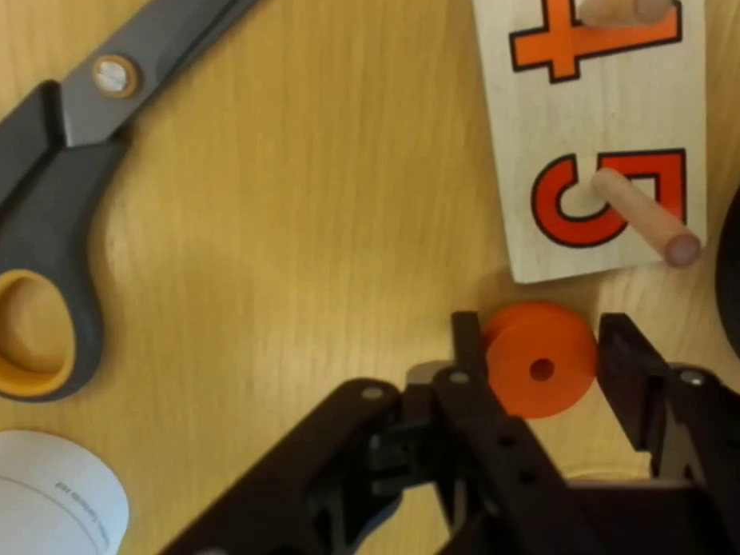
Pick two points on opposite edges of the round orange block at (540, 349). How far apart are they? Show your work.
Real size ≈ 3.5 cm
Endpoints: (535, 302), (549, 416)
Size in pixels = √((549 - 535)² + (416 - 302)²) = 115 px
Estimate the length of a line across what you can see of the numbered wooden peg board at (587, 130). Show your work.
Real size ≈ 5.3 cm
Endpoints: (491, 131), (705, 129)
Size in pixels = √((705 - 491)² + (131 - 129)²) = 214 px
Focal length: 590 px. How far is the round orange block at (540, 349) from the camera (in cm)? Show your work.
Depth = focal length × real size / size in pixels = 590 × 3.5 / 115 = 18.0 cm
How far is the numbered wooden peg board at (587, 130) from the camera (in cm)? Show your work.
Depth = focal length × real size / size in pixels = 590 × 5.3 / 214 = 14.6 cm
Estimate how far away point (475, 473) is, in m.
0.09
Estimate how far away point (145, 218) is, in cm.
16.4
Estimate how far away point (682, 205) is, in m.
0.15
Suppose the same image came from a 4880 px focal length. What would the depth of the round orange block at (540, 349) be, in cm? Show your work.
Depth = focal length × real size / size in pixels = 4880 × 3.5 / 115 = 148.5 cm
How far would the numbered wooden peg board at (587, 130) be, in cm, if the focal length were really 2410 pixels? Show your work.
Depth = focal length × real size / size in pixels = 2410 × 5.3 / 214 = 59.7 cm
